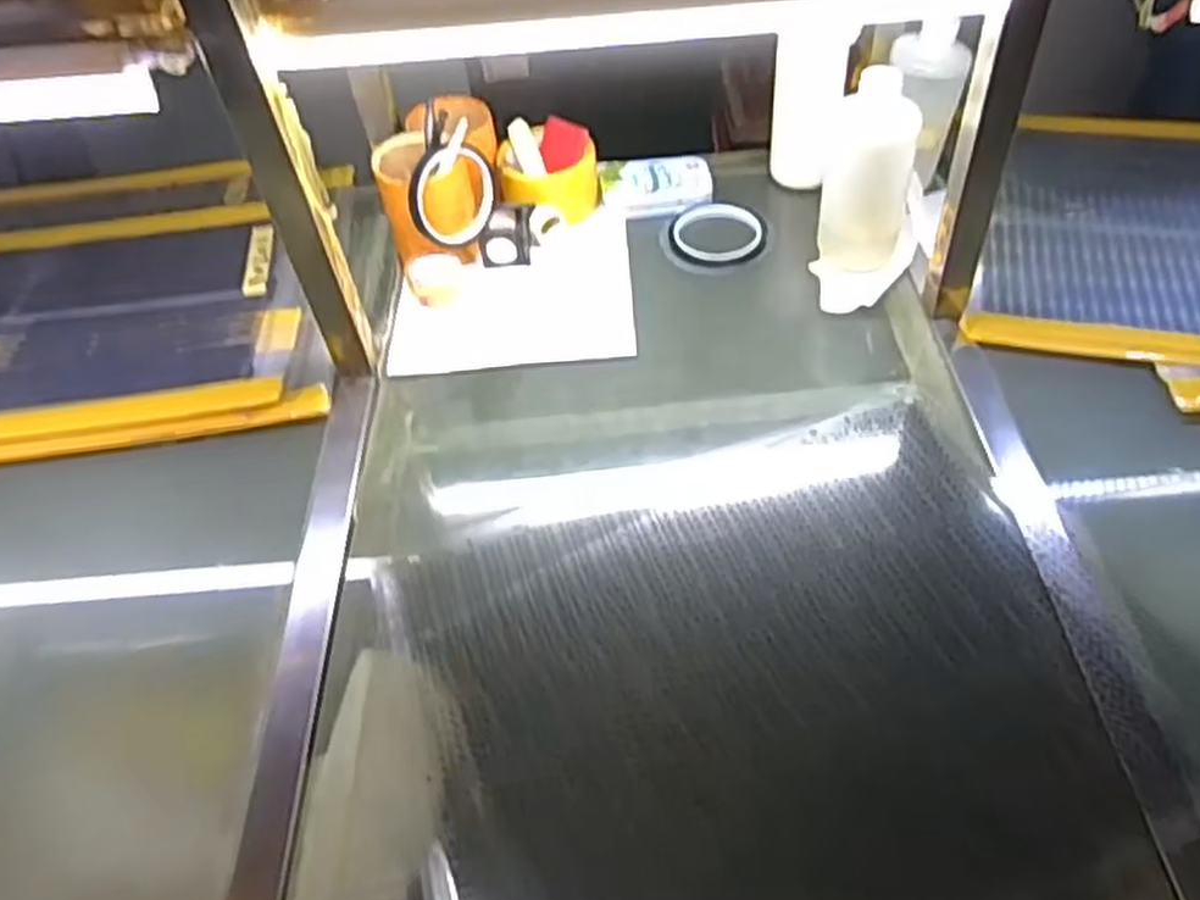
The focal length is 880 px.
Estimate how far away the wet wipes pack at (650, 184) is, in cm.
87.7
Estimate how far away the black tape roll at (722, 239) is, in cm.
83.1
